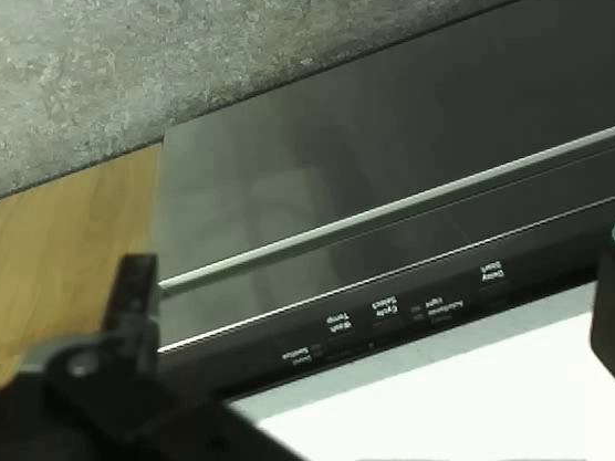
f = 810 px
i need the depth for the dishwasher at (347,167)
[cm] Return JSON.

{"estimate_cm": 76.2}

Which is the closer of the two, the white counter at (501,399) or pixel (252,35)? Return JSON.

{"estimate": "white counter at (501,399)"}

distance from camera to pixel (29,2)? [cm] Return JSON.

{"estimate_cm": 118.5}

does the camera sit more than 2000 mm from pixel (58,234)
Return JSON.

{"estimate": false}

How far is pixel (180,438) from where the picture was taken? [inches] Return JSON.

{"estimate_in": 3.7}

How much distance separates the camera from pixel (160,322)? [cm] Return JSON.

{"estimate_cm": 55.8}

